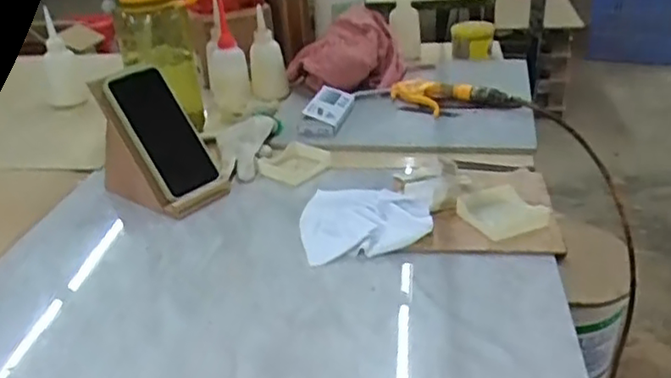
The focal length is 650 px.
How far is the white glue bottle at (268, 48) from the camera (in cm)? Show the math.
Edges: (256, 6), (275, 100)
Real size parallel to the image plane ≈ 16.6 cm
Size in the image = sqrt((275 - 256)^2 + (100 - 6)^2) = 96 px
Distance = focal length * real size / size in the image = 650 * 16.6 / 96 = 112.4 cm
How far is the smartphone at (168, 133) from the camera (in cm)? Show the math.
Edges: (124, 68), (196, 190)
Real size parallel to the image plane ≈ 17.5 cm
Size in the image = sqrt((196 - 124)^2 + (190 - 68)^2) = 142 px
Distance = focal length * real size / size in the image = 650 * 17.5 / 142 = 80.1 cm
